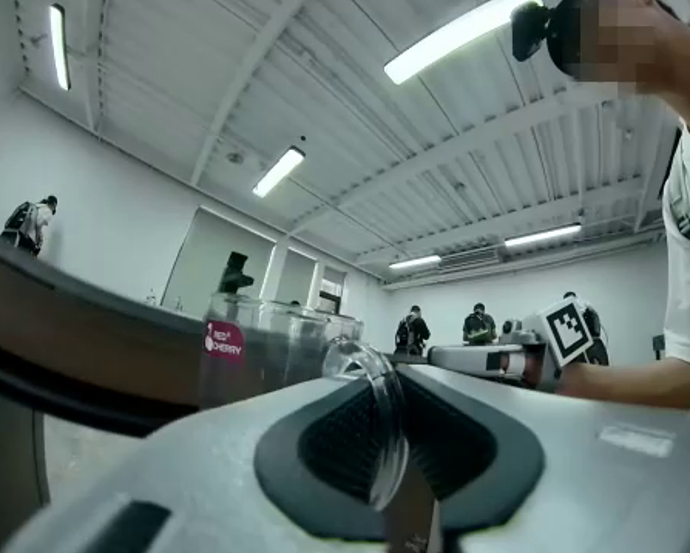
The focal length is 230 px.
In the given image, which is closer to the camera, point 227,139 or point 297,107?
point 297,107

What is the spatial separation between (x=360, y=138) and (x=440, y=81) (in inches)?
41.56

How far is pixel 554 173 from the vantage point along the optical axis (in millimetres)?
2007

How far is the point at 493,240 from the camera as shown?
3742 millimetres

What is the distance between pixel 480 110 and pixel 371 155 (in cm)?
131.8

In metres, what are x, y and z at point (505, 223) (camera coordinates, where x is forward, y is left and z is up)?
(3.020, -2.466, 0.802)

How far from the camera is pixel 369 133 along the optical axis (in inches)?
88.42

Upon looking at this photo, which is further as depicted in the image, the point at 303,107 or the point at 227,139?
the point at 227,139

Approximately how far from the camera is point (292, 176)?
3.177 metres

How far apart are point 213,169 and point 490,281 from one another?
545.7cm

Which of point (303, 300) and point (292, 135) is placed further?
point (303, 300)

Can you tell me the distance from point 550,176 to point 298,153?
306.4 cm

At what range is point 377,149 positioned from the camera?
243.0 centimetres

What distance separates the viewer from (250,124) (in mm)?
2350

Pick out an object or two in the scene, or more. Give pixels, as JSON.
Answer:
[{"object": "small red sticker", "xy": [226, 340]}, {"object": "glass", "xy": [269, 348]}]

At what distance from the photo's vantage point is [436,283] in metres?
5.213

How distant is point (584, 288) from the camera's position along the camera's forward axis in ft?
9.289

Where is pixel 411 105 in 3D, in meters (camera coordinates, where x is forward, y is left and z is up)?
(1.813, -0.586, 1.621)
